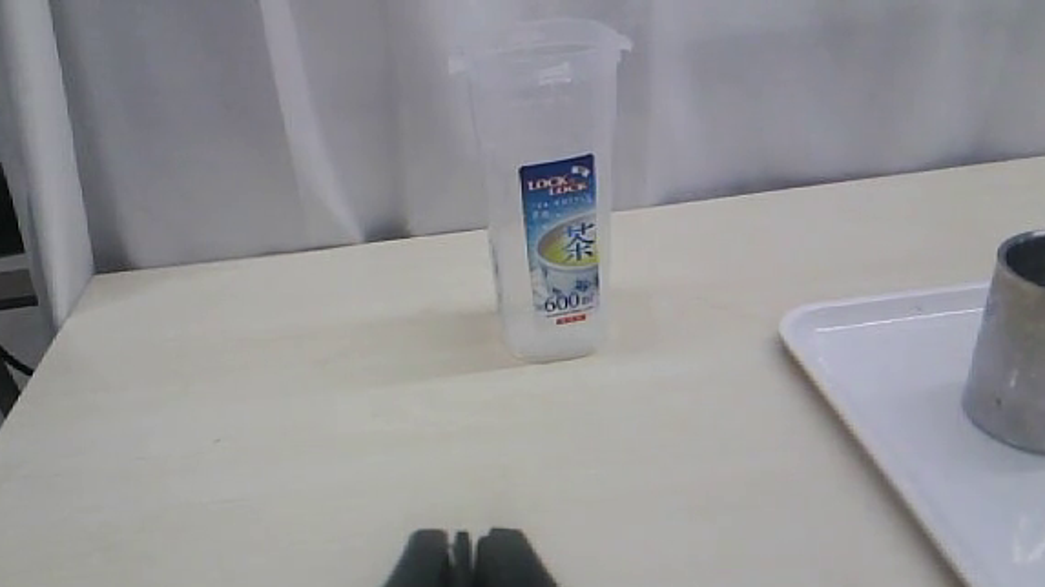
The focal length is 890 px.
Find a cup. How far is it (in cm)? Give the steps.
Location: (1016, 391)
Opposite edges: (1014, 237), (1014, 445)
Size in the image = 445 - 237 = 208 px
True size ~ 9.3 cm
Depth = focal length * true size / size in the image = 890 * 9.3 / 208 = 39.8 cm
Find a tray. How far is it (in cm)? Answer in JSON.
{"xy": [887, 360], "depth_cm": 47.6}
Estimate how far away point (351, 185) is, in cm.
65.1
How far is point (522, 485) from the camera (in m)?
0.42
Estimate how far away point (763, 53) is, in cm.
63.4
